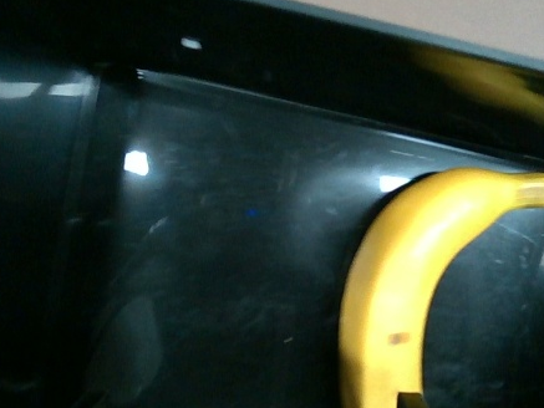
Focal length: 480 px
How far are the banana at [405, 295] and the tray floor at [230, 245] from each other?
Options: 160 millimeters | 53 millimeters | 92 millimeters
92 millimeters
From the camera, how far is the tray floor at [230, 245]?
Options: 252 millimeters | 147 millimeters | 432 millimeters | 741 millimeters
252 millimeters
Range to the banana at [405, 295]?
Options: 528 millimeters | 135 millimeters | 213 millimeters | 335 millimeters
213 millimeters
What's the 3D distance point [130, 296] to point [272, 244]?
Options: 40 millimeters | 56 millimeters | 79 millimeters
79 millimeters
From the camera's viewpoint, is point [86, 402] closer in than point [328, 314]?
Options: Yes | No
Yes
